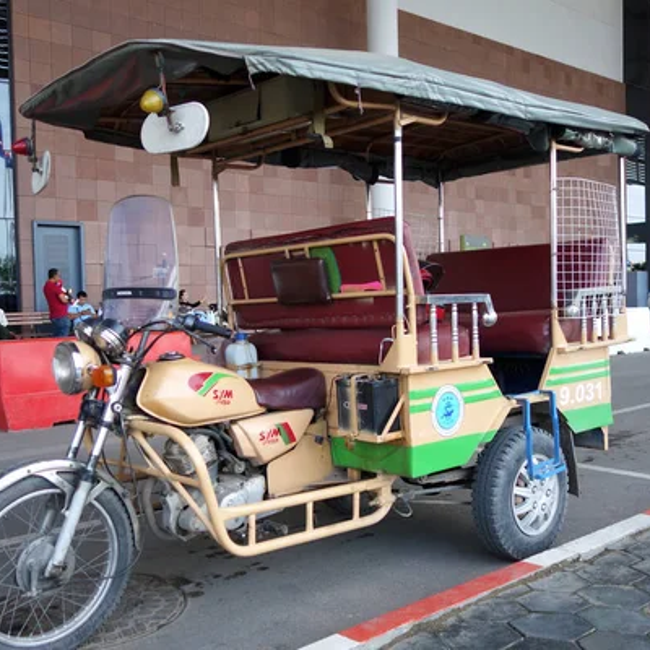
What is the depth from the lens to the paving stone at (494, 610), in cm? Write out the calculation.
Edge pixels: (463, 613), (527, 613)
Real size across the view ~ 28.4 cm
Size in the image = 527 - 463 = 64 px
Focal length ~ 770 px
Depth = focal length * real size / size in the image = 770 * 28.4 / 64 = 341.7 cm
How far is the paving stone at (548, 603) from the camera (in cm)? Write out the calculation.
Edge pixels: (518, 600), (585, 603)
Real size across the view ~ 30.3 cm
Size in the image = sqrt((585 - 518)**2 + (603 - 600)**2) = 67 px
Depth = focal length * real size / size in the image = 770 * 30.3 / 67 = 348.2 cm
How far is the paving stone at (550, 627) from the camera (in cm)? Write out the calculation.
Edge pixels: (509, 623), (592, 629)
Real size across the view ~ 35.4 cm
Size in the image = sqrt((592 - 509)**2 + (629 - 623)**2) = 83 px
Depth = focal length * real size / size in the image = 770 * 35.4 / 83 = 328.4 cm
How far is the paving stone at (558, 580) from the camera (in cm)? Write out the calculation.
Edge pixels: (533, 582), (584, 582)
Real size across the view ~ 25.0 cm
Size in the image = 584 - 533 = 51 px
Depth = focal length * real size / size in the image = 770 * 25.0 / 51 = 377.5 cm
